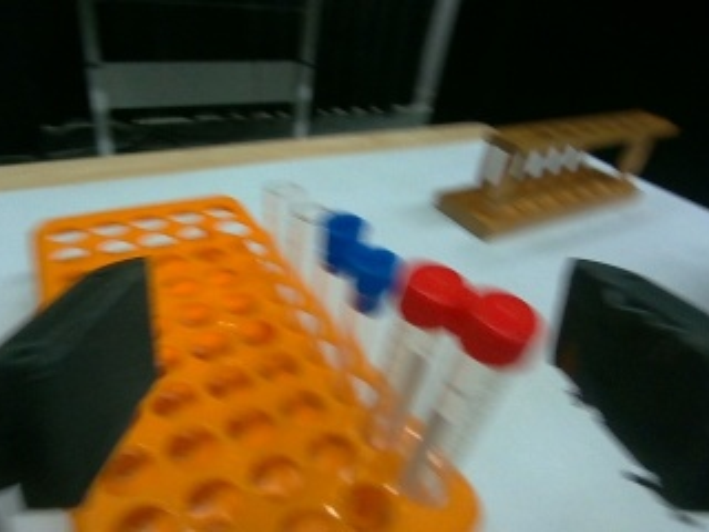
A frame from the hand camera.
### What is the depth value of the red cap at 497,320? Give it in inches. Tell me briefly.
From the lens, the red cap at 497,320 is about 4.8 inches away.

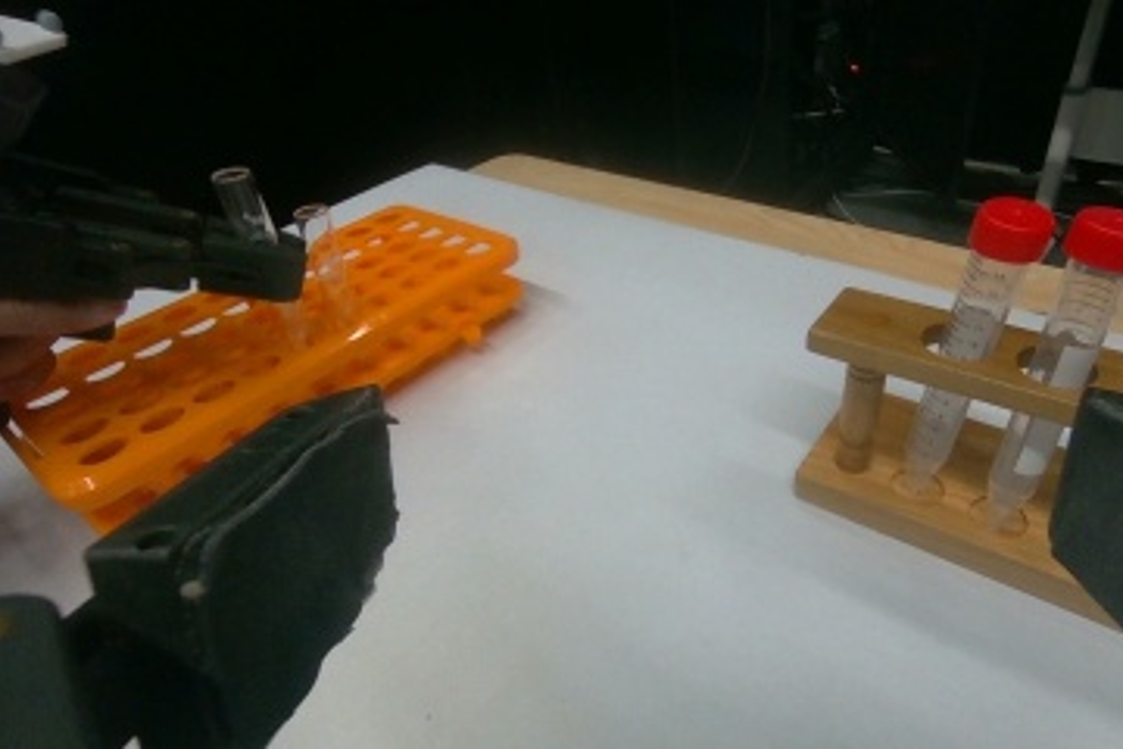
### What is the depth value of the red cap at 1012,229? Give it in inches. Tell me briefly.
From the lens, the red cap at 1012,229 is about 7.3 inches away.

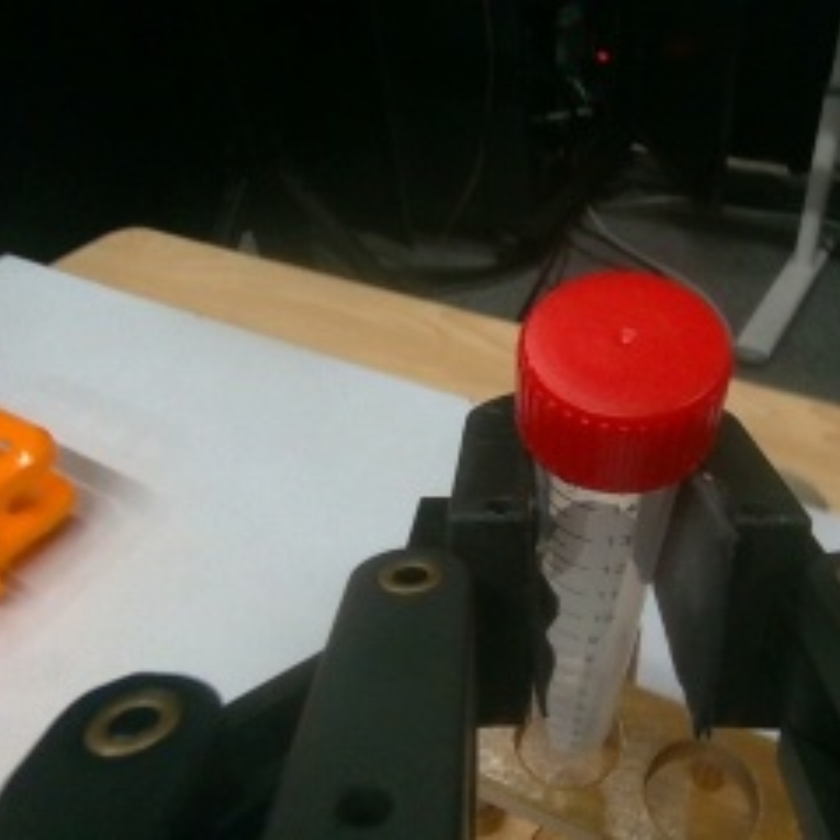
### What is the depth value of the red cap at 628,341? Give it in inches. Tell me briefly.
From the lens, the red cap at 628,341 is about 3.0 inches away.

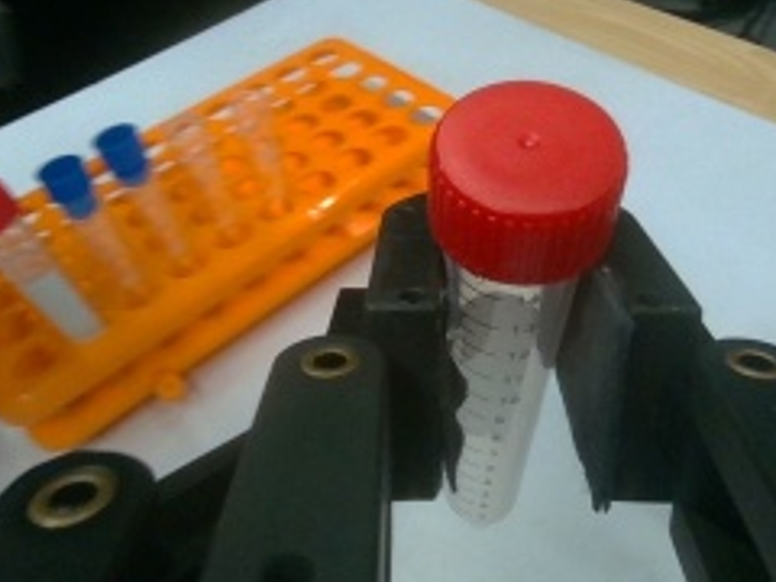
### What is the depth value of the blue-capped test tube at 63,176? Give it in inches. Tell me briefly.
From the lens, the blue-capped test tube at 63,176 is about 9.4 inches away.

